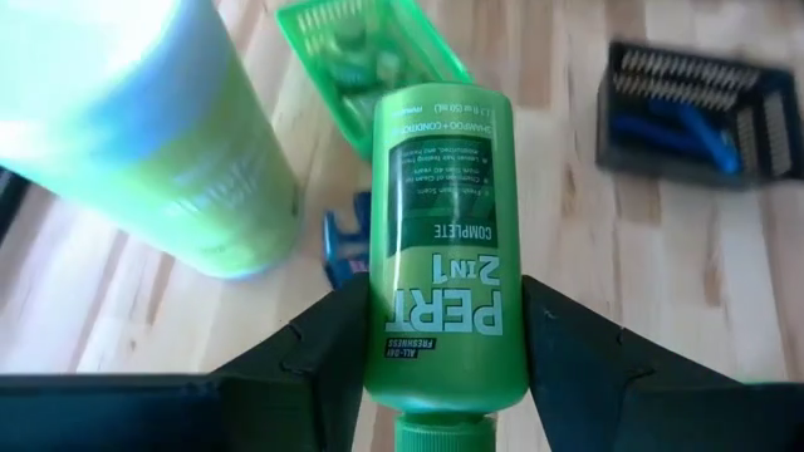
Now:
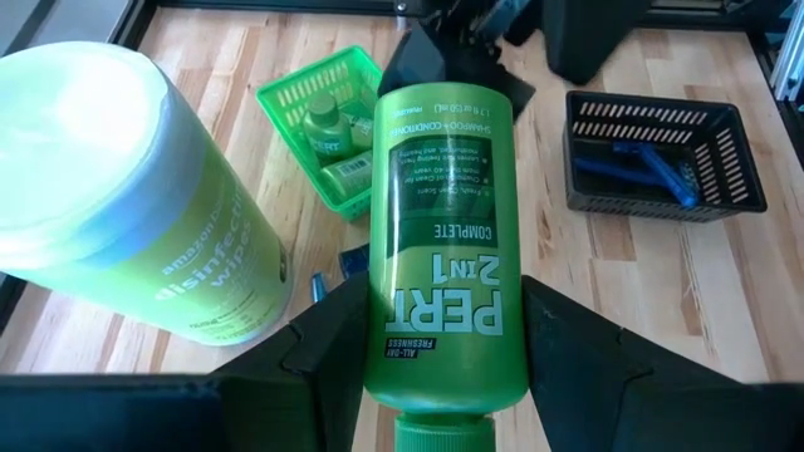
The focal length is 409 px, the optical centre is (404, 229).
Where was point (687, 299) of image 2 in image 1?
[710, 269]
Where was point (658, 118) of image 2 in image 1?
[706, 77]
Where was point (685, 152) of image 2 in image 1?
[727, 116]
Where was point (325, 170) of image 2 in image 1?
[346, 101]
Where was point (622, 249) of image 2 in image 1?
[649, 213]
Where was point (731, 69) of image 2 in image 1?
[791, 31]
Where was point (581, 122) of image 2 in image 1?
[620, 76]
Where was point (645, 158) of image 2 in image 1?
[685, 120]
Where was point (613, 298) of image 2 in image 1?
[634, 263]
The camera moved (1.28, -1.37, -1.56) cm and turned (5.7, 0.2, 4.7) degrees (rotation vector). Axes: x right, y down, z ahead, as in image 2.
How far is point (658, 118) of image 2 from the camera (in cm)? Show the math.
Match in image 1: (706, 77)
Lens distortion: small
With the camera's turn undone = (706, 77) rotated by (-5.7, -0.2, -4.7) degrees = (682, 99)
Shift in x = 682 − 658 = 24 px
Pixels from centre = 682 − 404 = 278 px
Depth = (focal length × move right − pixels from centre × move ahead) / shift = (409 × 1.28 − 278 × (-1.56)) / 24 = (523.52 − (-433.68)) / 24 = 957.2 / 24 = 39.9 cm
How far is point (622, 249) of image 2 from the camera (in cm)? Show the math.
Match in image 1: (649, 213)
Lens distortion: small
With the camera's turn undone = (649, 213) rotated by (-5.7, -0.2, -4.7) degrees = (646, 234)
Shift in x = 646 − 622 = 24 px
Pixels from centre = 646 − 404 = 242 px
Depth = (focal length × move right − pixels from centre × move ahead) / shift = (409 × 1.28 − 242 × (-1.56)) / 24 = (523.52 − (-377.52)) / 24 = 901.04 / 24 = 37.5 cm
